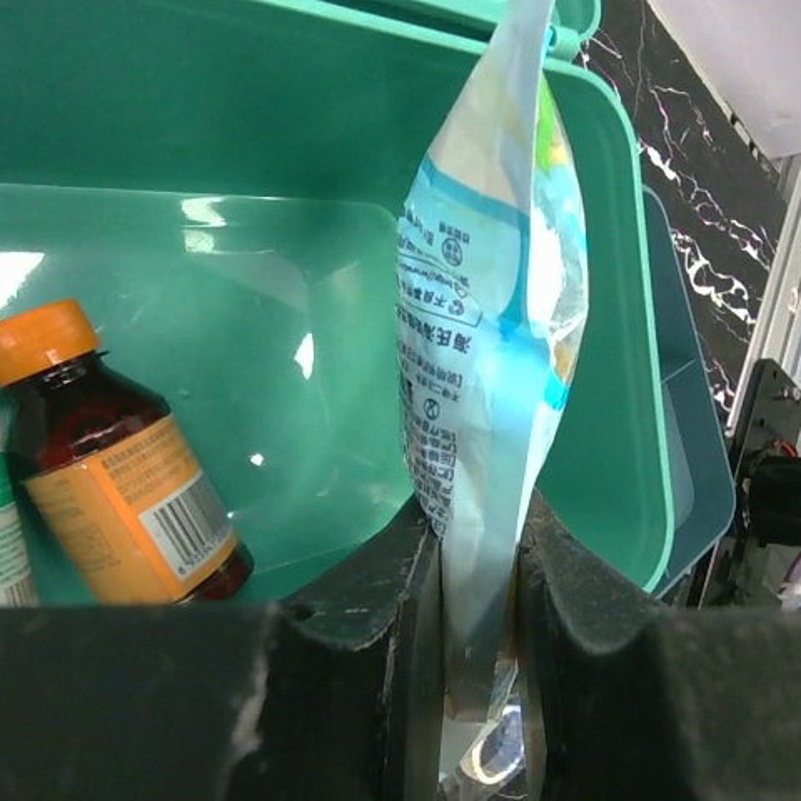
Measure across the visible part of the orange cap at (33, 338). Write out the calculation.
True span ≈ 1.6 cm
Edges: (22, 313), (46, 368)
Apparent span = √((46 - 22)² + (368 - 313)²) = 60 px
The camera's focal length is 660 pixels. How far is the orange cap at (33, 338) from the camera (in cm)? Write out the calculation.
Distance from the camera = focal length · true span / apparent span = 660 · 1.6 / 60 = 17.6 cm
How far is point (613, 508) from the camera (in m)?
0.224
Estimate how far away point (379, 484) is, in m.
0.279
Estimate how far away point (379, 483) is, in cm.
27.9
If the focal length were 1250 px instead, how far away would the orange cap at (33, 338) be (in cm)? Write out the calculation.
Distance from the camera = focal length · true span / apparent span = 1250 · 1.6 / 60 = 33.3 cm
